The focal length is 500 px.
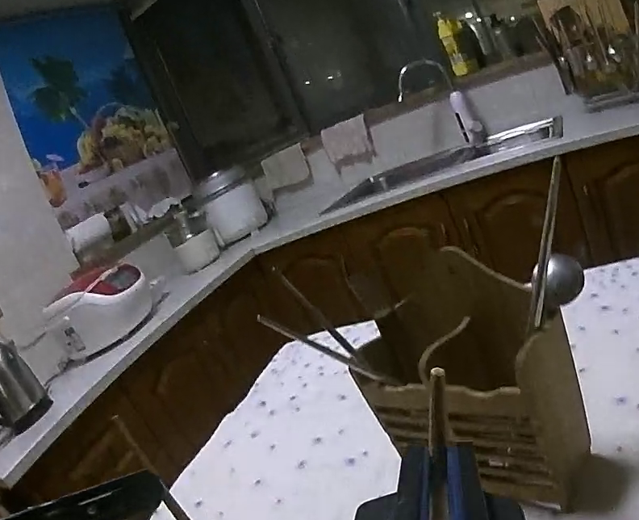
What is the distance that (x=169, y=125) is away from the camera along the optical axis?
2.46m

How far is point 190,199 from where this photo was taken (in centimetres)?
203.1

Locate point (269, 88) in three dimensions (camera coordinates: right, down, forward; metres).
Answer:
(-0.262, -0.801, 2.242)

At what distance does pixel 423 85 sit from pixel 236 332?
1.12 meters

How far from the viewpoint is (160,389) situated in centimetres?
126.3

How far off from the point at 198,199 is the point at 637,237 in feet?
5.24

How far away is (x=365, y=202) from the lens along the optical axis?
150.7 centimetres

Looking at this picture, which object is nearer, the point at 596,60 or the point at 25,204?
the point at 596,60

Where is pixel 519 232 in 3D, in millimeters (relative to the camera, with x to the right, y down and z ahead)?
(544, -83, 1290)

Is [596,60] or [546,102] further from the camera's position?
[546,102]

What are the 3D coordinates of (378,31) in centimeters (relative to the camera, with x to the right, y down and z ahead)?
(20.1, -96.1, 192.4)

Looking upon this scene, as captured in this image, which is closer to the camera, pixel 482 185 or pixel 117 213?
pixel 482 185

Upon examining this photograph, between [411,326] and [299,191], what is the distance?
183.6 cm

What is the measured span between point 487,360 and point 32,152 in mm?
2029

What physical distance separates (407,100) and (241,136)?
906 mm

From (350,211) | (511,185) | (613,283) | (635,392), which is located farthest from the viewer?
(350,211)

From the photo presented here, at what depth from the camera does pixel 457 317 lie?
0.35 metres

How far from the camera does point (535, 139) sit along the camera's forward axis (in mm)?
1333

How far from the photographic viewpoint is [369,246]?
1.51 m

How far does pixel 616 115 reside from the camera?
1235mm

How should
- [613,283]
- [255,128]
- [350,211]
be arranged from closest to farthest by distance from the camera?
[613,283], [350,211], [255,128]

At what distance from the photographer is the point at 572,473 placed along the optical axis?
287mm

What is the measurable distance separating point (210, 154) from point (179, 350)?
1.39 meters
